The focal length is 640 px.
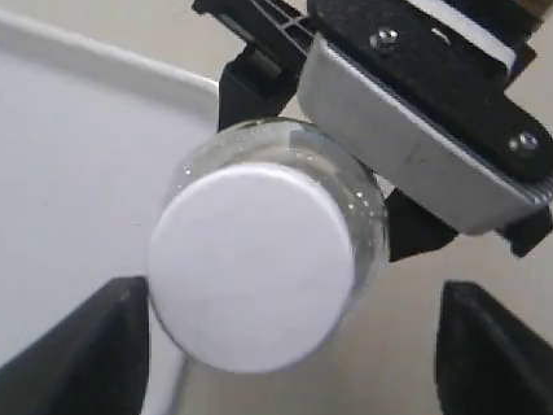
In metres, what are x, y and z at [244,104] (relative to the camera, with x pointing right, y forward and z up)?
(-0.013, 0.249, 0.041)

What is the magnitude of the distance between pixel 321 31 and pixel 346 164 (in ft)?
0.120

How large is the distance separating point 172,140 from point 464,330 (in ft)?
0.898

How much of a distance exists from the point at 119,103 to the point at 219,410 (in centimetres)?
17.6

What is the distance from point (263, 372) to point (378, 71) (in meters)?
0.083

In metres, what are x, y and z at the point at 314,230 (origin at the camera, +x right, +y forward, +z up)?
(0.007, 0.122, -0.004)

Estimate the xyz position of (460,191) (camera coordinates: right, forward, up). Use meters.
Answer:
(0.049, 0.170, 0.004)

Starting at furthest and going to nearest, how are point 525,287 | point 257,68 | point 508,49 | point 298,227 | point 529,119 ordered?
point 525,287
point 257,68
point 508,49
point 529,119
point 298,227

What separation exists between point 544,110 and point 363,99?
0.224 m

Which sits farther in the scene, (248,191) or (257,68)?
(257,68)

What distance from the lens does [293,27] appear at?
24.0 cm

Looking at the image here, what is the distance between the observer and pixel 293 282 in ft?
0.400

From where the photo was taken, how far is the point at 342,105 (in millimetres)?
170

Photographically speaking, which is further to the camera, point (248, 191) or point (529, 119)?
point (529, 119)

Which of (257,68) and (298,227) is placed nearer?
(298,227)

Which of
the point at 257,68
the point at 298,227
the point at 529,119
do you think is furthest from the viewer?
the point at 257,68

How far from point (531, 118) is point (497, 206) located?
0.025 metres

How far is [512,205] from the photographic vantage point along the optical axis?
0.541 ft

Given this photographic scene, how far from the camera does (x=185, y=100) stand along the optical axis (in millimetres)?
358

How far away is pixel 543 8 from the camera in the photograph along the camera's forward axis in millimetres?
207

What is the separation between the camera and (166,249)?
12.4 centimetres

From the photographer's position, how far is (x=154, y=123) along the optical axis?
1.176 ft

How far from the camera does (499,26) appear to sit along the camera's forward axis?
20.6 cm
